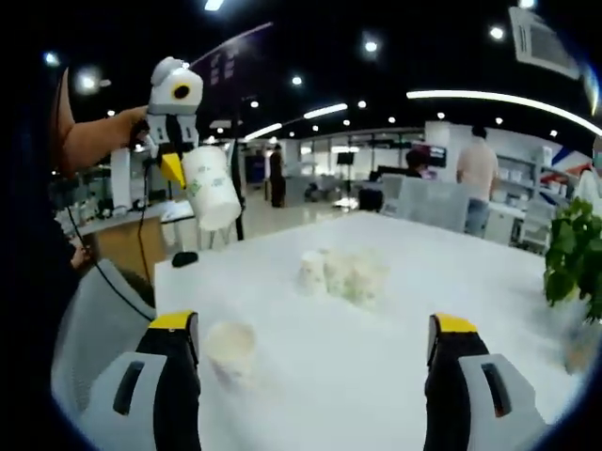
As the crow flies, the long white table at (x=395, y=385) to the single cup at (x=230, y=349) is 22.6 cm.
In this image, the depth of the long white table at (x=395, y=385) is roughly 19.5 cm.
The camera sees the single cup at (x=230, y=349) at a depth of 18.7 cm.
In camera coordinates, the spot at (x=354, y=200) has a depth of 532.1 cm.
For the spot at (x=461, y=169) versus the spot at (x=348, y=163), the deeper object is the spot at (x=348, y=163).
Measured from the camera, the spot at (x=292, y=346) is 28.7 cm away.
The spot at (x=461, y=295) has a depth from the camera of 37.1 cm.
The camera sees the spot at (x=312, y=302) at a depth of 40.8 cm.
